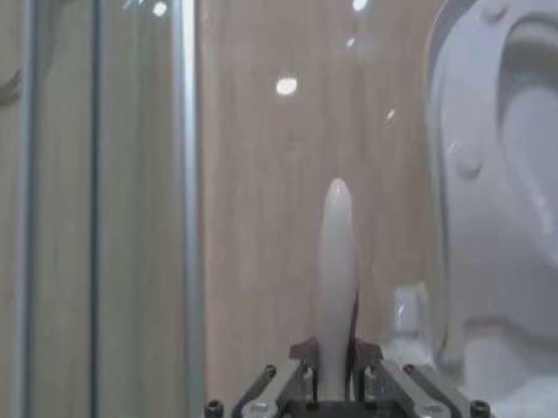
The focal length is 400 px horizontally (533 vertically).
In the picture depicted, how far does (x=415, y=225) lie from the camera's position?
0.75 metres

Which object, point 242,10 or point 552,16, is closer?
point 552,16

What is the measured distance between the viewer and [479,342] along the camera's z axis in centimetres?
46.8

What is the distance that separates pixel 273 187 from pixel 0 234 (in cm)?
53.4

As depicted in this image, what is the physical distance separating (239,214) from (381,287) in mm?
294

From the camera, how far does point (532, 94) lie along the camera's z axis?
0.58 m

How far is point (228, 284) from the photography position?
2.462 feet

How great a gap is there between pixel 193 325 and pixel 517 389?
52.8cm

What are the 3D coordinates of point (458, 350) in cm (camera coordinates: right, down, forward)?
(22.3, 13.3, 46.6)

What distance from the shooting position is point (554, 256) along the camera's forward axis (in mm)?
448

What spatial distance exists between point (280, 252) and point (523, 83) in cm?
46.7

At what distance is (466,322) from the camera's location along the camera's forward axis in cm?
46.5

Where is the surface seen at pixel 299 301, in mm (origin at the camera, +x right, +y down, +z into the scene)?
(37, 132, 735)

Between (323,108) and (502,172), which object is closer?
(502,172)

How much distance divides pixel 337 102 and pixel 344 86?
0.03 meters

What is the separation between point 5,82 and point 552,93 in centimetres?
103.8

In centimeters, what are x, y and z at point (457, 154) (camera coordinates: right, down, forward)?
(22.2, -5.1, 47.6)

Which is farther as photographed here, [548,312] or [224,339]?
[224,339]

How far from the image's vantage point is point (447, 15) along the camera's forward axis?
0.60m

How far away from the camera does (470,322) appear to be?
0.47 m

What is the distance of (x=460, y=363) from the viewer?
1.530 ft
